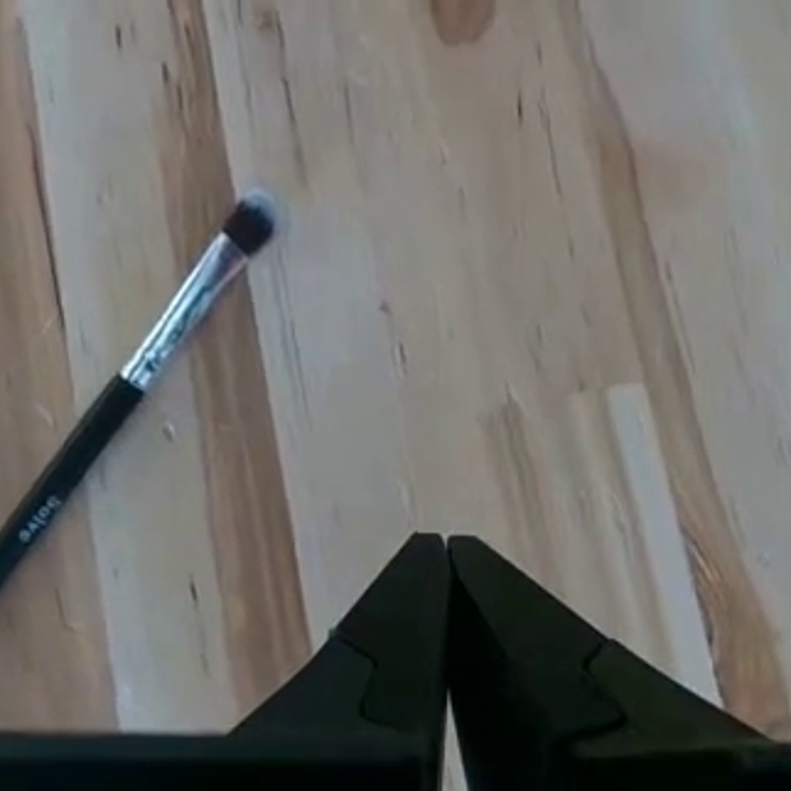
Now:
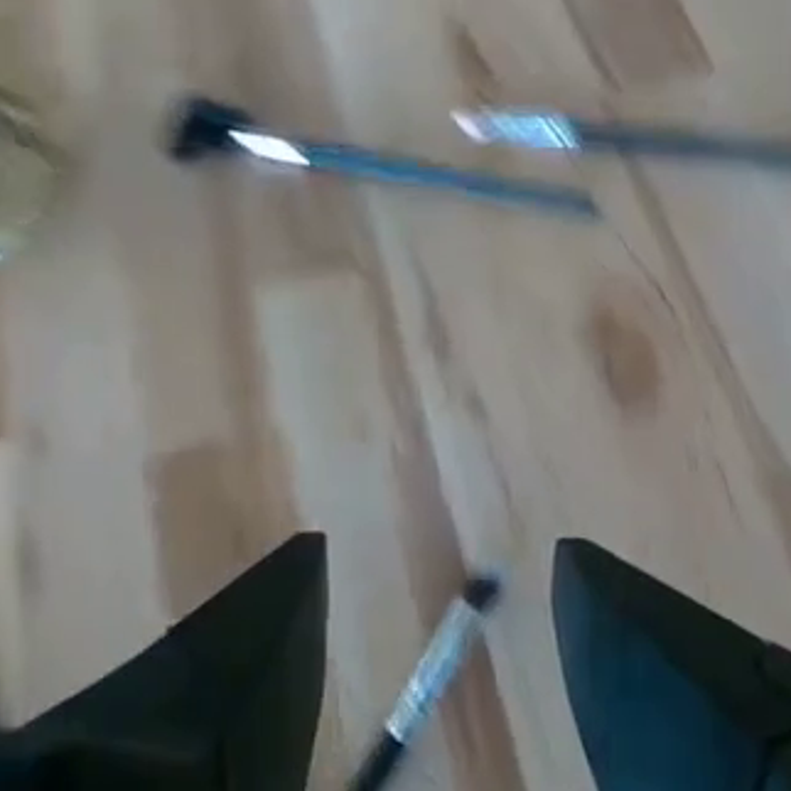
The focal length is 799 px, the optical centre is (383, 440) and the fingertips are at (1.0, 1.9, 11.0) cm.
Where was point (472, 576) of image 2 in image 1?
[240, 207]
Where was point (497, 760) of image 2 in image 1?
[253, 437]
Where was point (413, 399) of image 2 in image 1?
[193, 3]
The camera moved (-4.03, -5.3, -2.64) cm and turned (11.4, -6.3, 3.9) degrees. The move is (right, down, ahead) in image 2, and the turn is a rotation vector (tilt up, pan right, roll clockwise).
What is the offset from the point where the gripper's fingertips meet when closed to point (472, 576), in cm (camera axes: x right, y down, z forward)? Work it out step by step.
In image 1: (240, 207)
Lens distortion: small
Corrected for the turn = (240, 207) rotated by (-11.4, 6.3, -3.9) degrees = (323, 381)
Parallax in y = 381 - 576 = -195 px
Pixels from centre = 381 - 440 = -59 px
Depth = (focal length * move down - pixels from centre * move ahead) / parallax = (799 * (-5.3) - (-59) * (-2.64)) / (-195) = (-4234.7 - 155.76) / (-195) = -4390.46 / (-195) = 22.5 cm
Right of the camera = (x - centre x) * depth / focal length = (472 - 383) * 22.5 / 799 = 2.5 cm
Down from the camera = (y - centre y) * depth / focal length = (576 - 440) * 22.5 / 799 = 3.8 cm
From the fingertips = (right, down, depth) - fingertips = (2.5, 3.8, 22.5) - (1.0, 1.9, 11.0) = (1.5, 1.9, 11.5) cm
Between the fingers? no
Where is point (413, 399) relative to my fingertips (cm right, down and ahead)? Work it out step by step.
In image 1: (193, 3)
Lens distortion: small
Corrected for the turn = (193, 3) rotated by (-11.4, 6.3, -3.9) degrees = (274, 207)
Parallax in y = 207 - 399 = -192 px
Pixels from centre = 207 - 440 = -233 px
Depth = (focal length * move down - pixels from centre * move ahead) / parallax = (799 * (-5.3) - (-233) * (-2.64)) / (-192) = (-4234.7 - 615.12) / (-192) = -4849.82 / (-192) = 25.3 cm
Right of the camera = (x - centre x) * depth / focal length = (413 - 383) * 25.3 / 799 = 0.9 cm
Down from the camera = (y - centre y) * depth / focal length = (399 - 440) * 25.3 / 799 = -1.3 cm
From the fingertips = (right, down, depth) - fingertips = (0.9, -1.3, 25.3) - (1.0, 1.9, 11.0) = (-0.1, -3.2, 14.3) cm
Between the fingers? no
